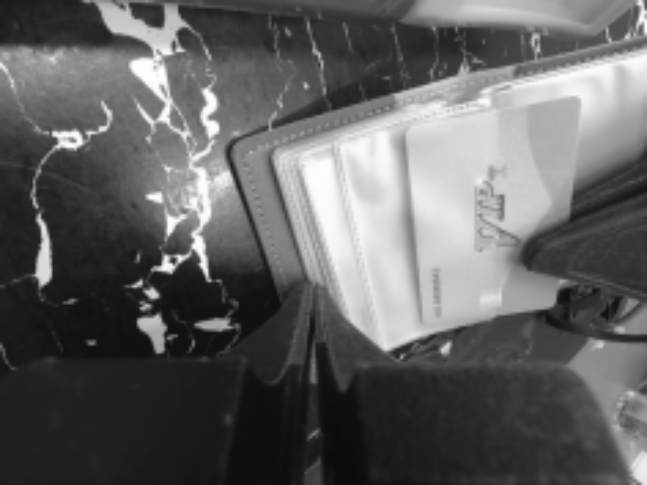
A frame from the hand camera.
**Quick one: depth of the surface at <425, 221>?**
Roughly 139 millimetres from the viewpoint.

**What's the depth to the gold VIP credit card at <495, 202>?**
Maybe 135 millimetres.

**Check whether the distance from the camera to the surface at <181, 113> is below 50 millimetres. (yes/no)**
No.

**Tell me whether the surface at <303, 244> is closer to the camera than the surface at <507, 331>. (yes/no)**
Yes.

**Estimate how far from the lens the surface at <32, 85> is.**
The surface at <32, 85> sits about 93 millimetres away.

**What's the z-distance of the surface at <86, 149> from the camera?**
Roughly 102 millimetres.

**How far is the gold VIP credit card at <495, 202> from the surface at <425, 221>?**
Somewhere around 25 millimetres.

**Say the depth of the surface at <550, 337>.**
306 millimetres.

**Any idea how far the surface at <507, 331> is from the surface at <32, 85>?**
282 millimetres or so.

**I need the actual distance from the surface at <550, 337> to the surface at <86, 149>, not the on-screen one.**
It comes to 332 millimetres.

